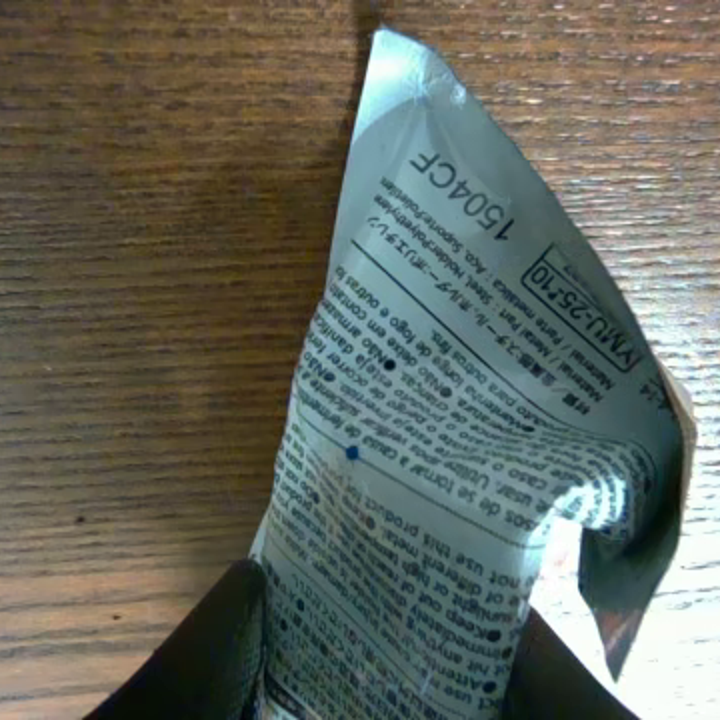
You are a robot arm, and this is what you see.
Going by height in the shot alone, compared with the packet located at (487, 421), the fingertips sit lower.
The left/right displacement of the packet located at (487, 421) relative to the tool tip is 0.015 m right.
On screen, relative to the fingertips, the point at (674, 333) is higher.
